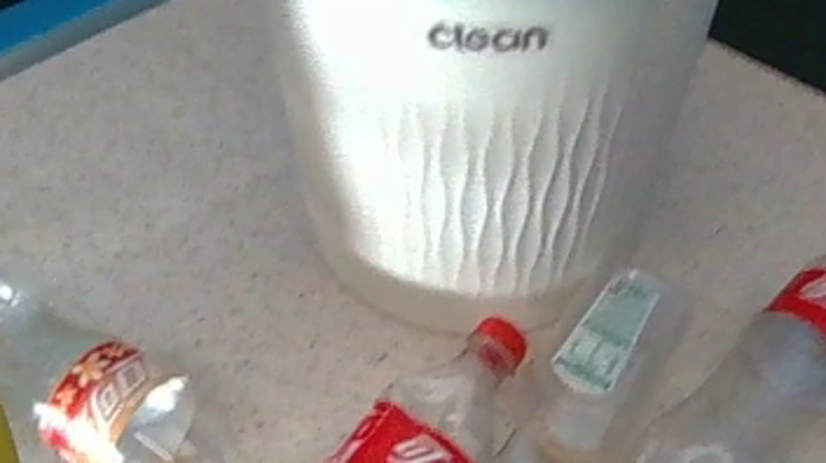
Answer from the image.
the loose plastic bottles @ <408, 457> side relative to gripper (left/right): Left
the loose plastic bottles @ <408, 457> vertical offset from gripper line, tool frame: Down: 26 centimeters
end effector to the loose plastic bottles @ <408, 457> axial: 23 centimeters
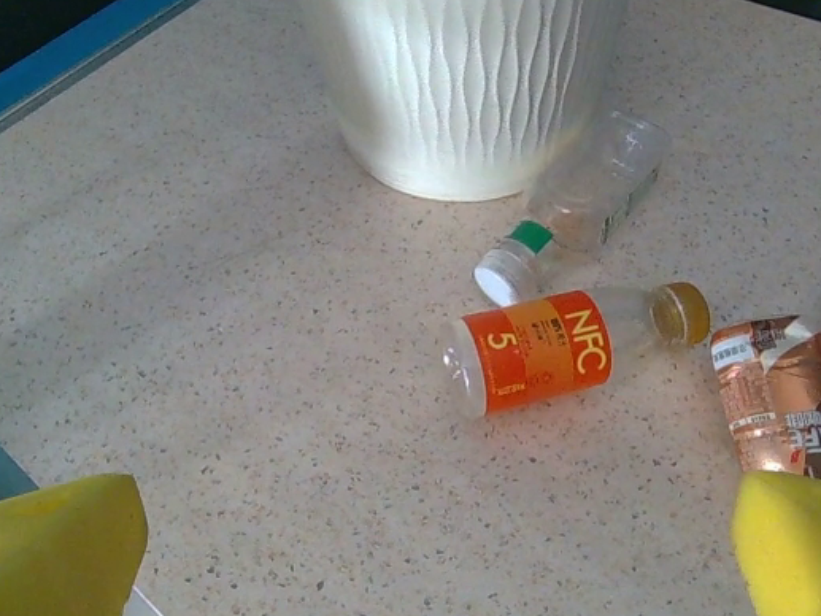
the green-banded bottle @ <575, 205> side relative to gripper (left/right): Right
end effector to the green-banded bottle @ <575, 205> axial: 31 centimeters
